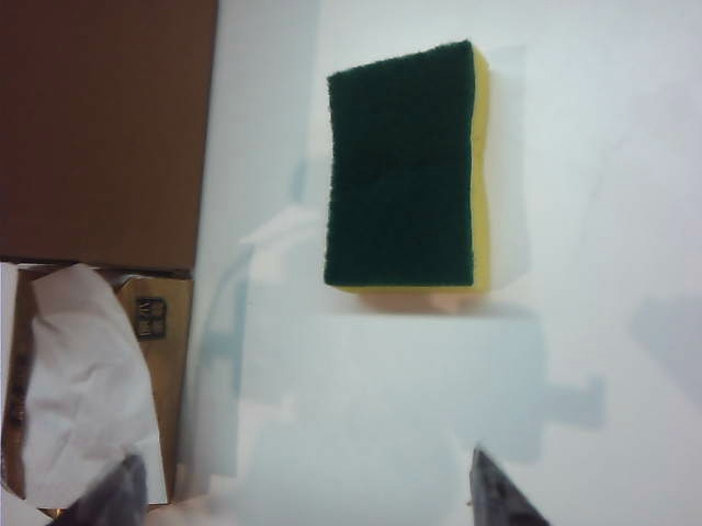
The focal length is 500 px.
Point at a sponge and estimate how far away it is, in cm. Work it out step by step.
Location: (407, 163)
Opposite edges: (406, 55), (406, 290)
Span in the image = 290 - 55 = 235 px
Real span ≈ 10.4 cm
Distance = focal length · real span / span in the image = 500 · 10.4 / 235 = 22.1 cm
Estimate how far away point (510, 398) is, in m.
0.213
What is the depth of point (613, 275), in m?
0.198
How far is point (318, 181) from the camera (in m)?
0.272
